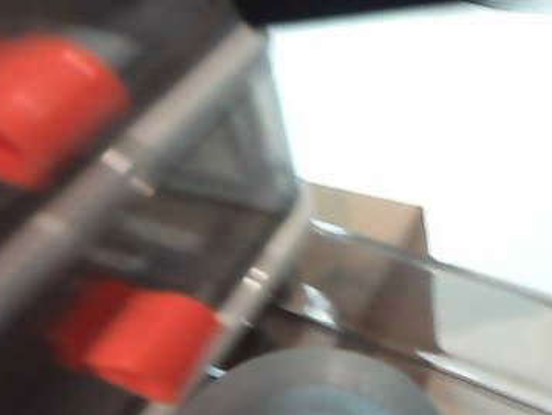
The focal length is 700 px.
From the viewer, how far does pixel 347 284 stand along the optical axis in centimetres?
22.1

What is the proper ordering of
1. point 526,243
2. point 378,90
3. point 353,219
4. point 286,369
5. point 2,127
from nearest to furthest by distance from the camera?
point 2,127 < point 286,369 < point 353,219 < point 526,243 < point 378,90

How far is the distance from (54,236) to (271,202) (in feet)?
0.21

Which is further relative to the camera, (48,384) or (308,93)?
(308,93)

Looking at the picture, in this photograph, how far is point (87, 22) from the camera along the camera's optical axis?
0.12 metres

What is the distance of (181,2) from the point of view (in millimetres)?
130

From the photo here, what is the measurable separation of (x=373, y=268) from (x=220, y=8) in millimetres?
116

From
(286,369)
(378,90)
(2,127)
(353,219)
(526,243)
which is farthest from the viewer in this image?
(378,90)

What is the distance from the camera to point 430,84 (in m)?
0.43

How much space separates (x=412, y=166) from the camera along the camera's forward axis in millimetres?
384

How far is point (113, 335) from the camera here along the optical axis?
12.1cm

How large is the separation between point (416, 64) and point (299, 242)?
31.4cm

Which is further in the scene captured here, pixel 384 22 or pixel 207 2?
pixel 384 22

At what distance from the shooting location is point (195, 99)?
5.00 inches

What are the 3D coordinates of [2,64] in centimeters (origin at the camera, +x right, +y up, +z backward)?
(-3.4, 1.8, -9.5)

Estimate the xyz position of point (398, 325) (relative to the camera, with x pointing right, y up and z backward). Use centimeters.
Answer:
(4.5, -4.4, -25.4)

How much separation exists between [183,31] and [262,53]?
0.060 feet

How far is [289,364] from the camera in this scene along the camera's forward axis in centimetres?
11.6

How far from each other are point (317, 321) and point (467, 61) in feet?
0.95

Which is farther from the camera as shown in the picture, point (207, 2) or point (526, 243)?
point (526, 243)

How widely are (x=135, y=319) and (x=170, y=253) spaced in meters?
0.02

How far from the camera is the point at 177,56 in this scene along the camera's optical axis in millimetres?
128

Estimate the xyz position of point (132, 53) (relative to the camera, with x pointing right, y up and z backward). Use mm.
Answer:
(-24, 26, -122)
